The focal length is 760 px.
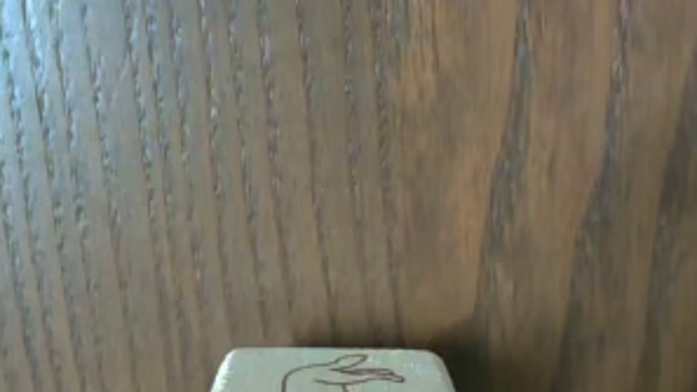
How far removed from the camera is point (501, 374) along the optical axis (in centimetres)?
12.1

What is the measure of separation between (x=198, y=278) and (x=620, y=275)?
6.6 cm

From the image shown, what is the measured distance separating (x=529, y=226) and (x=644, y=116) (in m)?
0.023

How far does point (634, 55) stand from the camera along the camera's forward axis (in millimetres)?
115

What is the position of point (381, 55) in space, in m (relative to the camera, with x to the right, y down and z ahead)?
(0.005, -0.020, 0.112)

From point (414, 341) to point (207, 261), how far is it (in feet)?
0.113

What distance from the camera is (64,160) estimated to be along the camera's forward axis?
0.363ft

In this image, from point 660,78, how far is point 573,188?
20mm

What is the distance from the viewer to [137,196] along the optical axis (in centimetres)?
11.2

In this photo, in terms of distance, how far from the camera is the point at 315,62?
0.111 meters

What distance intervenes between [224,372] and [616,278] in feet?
0.210

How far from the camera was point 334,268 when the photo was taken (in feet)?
0.381

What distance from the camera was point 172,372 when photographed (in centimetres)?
11.7

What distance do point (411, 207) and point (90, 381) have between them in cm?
5.7

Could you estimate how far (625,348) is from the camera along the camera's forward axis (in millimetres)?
122

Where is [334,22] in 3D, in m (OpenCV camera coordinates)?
(-0.002, -0.024, 0.111)

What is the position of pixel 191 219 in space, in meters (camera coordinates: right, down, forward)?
(-0.024, 0.004, 0.113)

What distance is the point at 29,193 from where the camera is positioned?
0.111 meters
